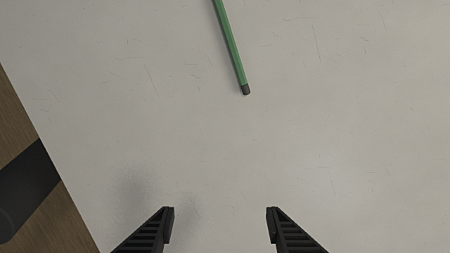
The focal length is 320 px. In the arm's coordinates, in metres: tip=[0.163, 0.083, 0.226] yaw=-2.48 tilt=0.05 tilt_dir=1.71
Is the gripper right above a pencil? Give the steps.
Pencil: at (231, 46)
Where the gripper would land: (227, 64)
Error right in the picture ~ 0.005 m
Error up in the picture ~ 0.024 m
Picture right, in the arm's axes = (cos(yaw), sin(yaw)) = (cos(-2.48), sin(-2.48)) = (-0.789, -0.614)
Picture up, in the arm's axes = (-sin(yaw), cos(yaw)) = (0.614, -0.789)
Move = error right * picture right + error up * picture up = 0.005 * (-0.789, -0.614) + 0.024 * (0.614, -0.789) = (0.011, -0.022) m
New position = tip + move = (0.163, 0.083) + (0.011, -0.022) = (0.174, 0.061) m
Length of the move = sqrt(0.011**2 + (-0.022)**2) = 0.025 m
Lined up (within 0.02 m)? 0.025 >= 0.02, so no
